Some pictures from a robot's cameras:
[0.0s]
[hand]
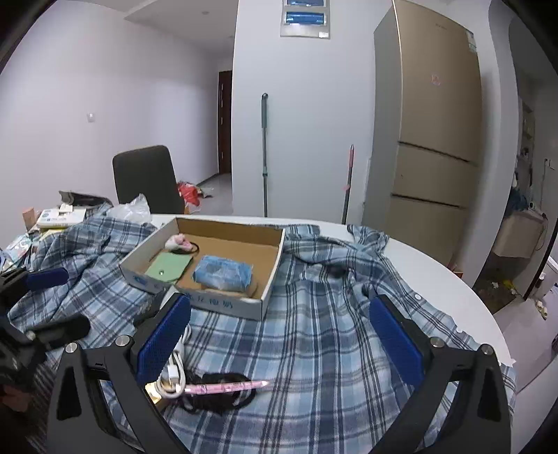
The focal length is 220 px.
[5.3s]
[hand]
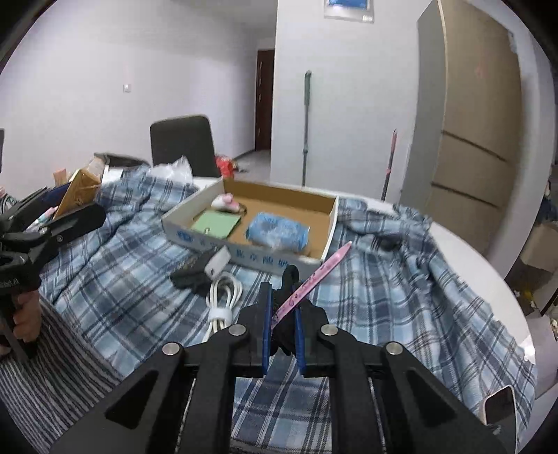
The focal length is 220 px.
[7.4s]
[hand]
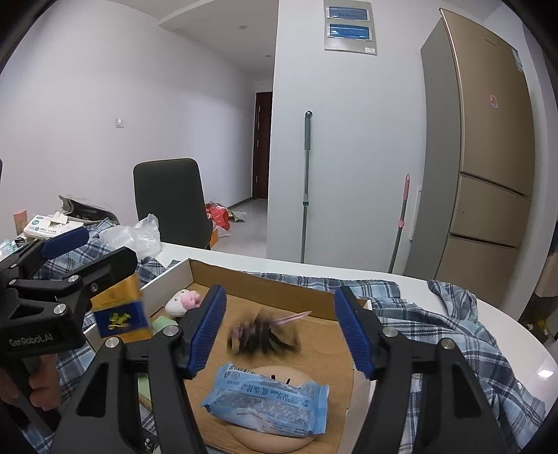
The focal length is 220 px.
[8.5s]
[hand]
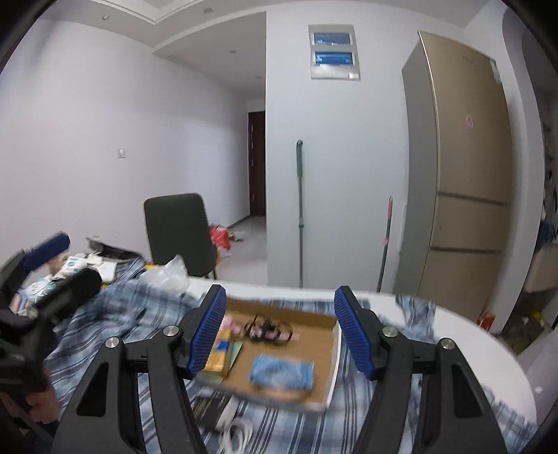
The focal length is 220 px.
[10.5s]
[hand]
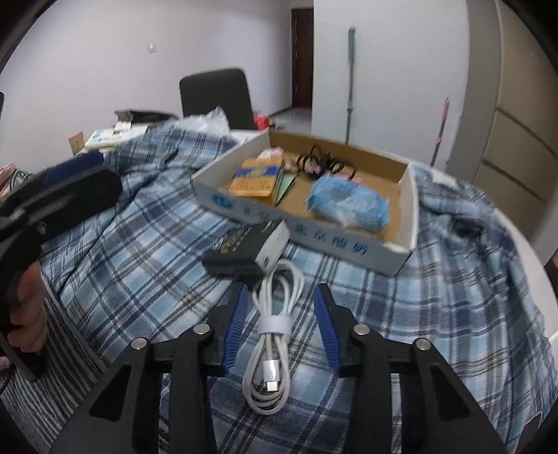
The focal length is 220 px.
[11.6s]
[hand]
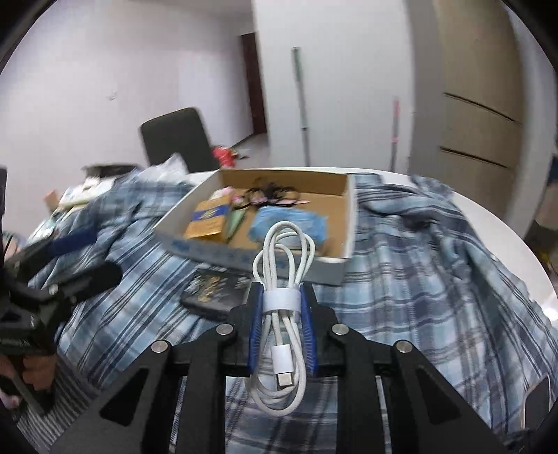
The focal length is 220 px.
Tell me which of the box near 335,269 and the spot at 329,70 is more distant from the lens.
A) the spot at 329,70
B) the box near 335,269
A
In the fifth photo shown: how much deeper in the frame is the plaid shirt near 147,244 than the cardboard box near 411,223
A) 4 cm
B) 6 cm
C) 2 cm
A
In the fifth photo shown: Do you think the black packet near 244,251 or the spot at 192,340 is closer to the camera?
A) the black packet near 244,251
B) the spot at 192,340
B
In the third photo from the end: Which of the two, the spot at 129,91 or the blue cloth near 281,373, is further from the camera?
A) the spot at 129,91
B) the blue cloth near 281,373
A
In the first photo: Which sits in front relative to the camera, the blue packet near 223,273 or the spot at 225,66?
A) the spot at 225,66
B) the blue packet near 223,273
B
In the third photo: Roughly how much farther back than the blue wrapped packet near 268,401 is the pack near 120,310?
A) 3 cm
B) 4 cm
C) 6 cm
A
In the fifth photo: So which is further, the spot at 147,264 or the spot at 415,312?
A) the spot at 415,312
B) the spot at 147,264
B
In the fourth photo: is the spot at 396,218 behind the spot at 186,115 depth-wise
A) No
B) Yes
A
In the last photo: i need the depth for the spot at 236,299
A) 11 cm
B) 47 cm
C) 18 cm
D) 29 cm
C
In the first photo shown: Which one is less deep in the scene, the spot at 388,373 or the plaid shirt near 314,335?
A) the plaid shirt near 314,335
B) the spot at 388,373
B
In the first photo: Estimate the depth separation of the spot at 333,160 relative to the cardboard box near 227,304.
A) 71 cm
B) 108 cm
B
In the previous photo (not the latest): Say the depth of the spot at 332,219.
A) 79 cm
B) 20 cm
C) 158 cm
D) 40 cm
B
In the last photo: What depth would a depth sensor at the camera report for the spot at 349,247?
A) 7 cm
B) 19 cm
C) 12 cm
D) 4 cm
B
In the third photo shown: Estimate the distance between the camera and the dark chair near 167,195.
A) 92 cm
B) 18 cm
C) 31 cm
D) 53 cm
A
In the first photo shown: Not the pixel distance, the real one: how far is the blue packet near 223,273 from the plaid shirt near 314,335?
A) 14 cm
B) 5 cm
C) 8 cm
A
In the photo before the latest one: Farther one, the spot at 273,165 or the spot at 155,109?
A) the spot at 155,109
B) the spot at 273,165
A
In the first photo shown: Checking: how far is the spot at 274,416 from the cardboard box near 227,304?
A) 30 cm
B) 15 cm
B
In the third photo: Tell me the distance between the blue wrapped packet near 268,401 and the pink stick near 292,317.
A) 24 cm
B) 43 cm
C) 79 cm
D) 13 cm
D
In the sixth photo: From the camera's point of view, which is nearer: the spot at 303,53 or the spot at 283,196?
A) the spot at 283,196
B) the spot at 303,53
A
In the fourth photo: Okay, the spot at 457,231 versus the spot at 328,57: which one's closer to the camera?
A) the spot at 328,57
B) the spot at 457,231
B
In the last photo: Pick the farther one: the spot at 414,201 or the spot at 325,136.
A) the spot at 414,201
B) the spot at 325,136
B
